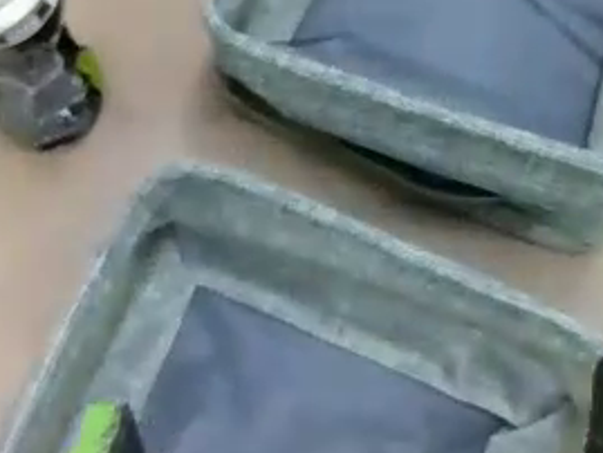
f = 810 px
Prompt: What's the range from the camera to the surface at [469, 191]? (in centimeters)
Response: The camera is 37.0 centimeters from the surface at [469, 191].

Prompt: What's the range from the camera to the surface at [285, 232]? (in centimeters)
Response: The camera is 33.5 centimeters from the surface at [285, 232].

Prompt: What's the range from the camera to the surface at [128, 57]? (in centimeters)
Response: The camera is 41.7 centimeters from the surface at [128, 57].

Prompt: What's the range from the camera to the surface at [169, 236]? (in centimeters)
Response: The camera is 38.0 centimeters from the surface at [169, 236].

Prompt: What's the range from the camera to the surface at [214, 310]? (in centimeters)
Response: The camera is 38.3 centimeters from the surface at [214, 310].

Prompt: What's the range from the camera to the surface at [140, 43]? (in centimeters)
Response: The camera is 41.9 centimeters from the surface at [140, 43].

